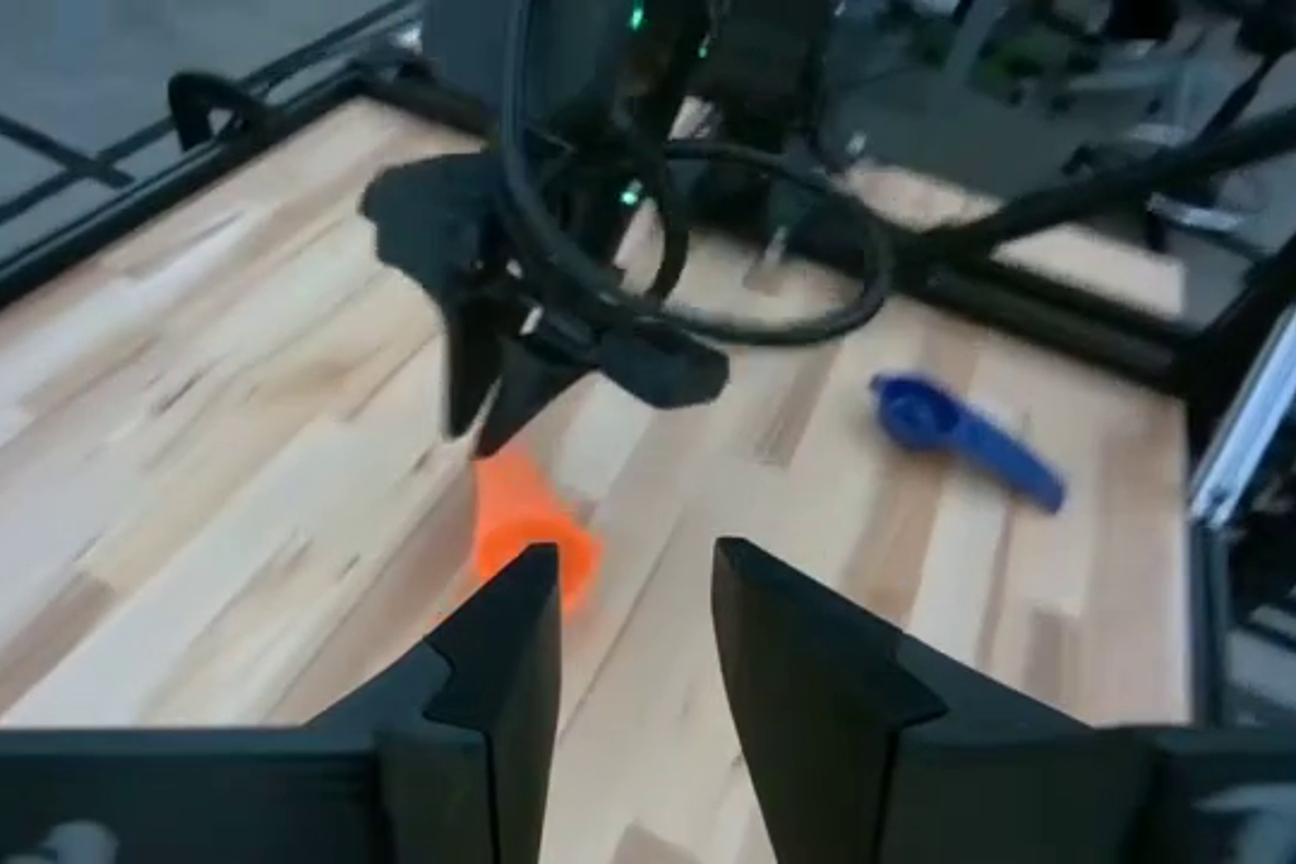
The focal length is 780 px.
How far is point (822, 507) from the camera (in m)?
0.46
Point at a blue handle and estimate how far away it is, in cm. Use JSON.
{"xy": [927, 418], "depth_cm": 49.0}
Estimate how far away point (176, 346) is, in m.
0.49
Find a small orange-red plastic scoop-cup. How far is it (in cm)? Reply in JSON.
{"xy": [522, 514], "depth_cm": 40.1}
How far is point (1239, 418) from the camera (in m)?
0.47
